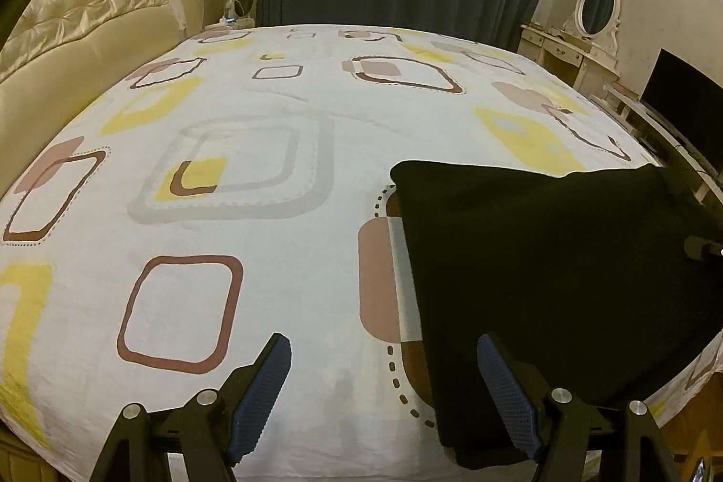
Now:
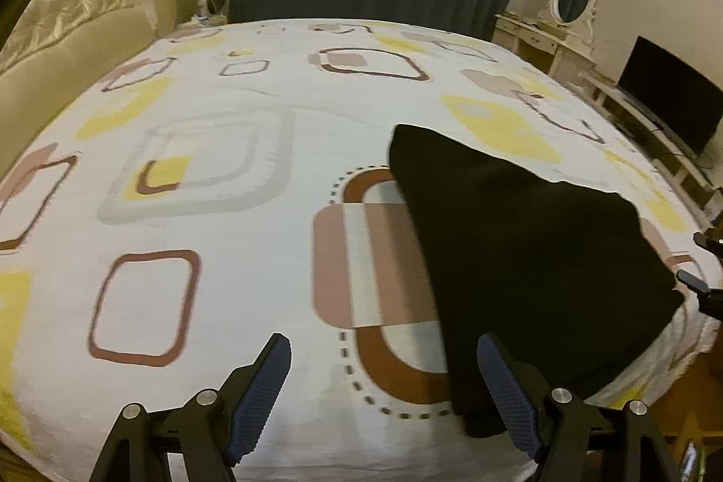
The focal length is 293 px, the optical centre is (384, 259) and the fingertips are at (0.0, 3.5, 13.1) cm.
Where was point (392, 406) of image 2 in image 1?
[434, 420]
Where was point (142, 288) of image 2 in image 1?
[179, 292]
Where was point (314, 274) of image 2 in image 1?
[360, 287]
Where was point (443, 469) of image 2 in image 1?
[479, 480]
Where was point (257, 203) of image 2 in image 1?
[300, 211]
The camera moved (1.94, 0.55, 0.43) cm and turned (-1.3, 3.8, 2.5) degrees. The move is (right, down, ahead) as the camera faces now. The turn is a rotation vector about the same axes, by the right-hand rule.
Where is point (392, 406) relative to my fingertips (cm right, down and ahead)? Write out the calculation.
Same point in image 1: (434, 420)
Lens distortion: too large to triangulate
Estimated depth ≈ 16.0 cm
Right of the camera ≈ 0.5 cm
Down from the camera ≈ 8.8 cm
From the fingertips = (right, down, depth) - fingertips = (0.5, 8.8, 16.0) - (0.0, 3.5, 13.1) = (0.5, 5.3, 2.9) cm
Between the fingers? no
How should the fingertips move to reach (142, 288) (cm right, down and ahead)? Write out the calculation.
Same point in image 1: (179, 292)
Lens distortion: too large to triangulate
Estimated depth ≈ 17.1 cm
Right of the camera ≈ -19.0 cm
Down from the camera ≈ 2.3 cm
From the fingertips = (right, down, depth) - fingertips = (-19.0, 2.3, 17.1) - (0.0, 3.5, 13.1) = (-19.0, -1.2, 4.0) cm
Between the fingers? no
